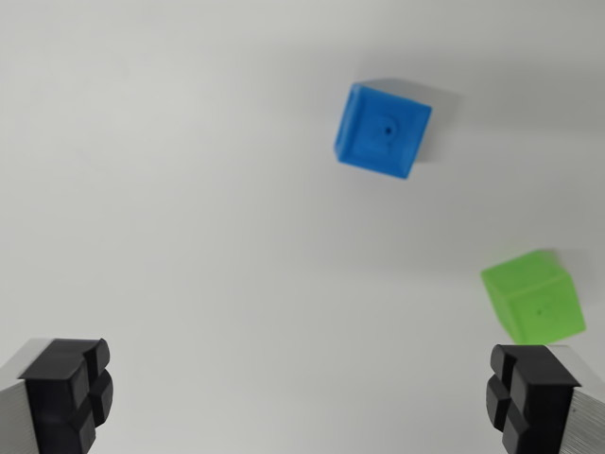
From the look of it, the blue cube located at x=382, y=129 is 13.5 inches from the camera.
The range from the camera to the green cube located at x=534, y=297 is 14.8 inches.
The blue cube located at x=382, y=129 and the plain white tabletop located at x=189, y=189 are 6.8 inches apart.
